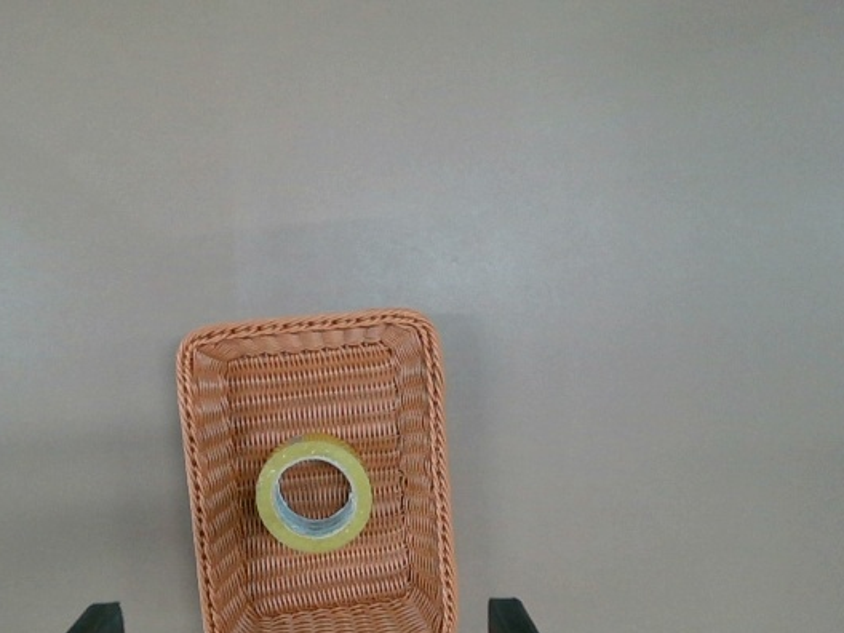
**Which of the tape near column 306, row 534 or the basket near column 355, row 376 would be the wrong answer to 'which is bigger in real life?'
(A) the basket (B) the tape**
B

**If the length of the tape near column 306, row 534 is found by multiplying the length of the basket near column 355, row 376 by some factor, would a factor smaller than 1 be wrong?
(A) yes (B) no**
B

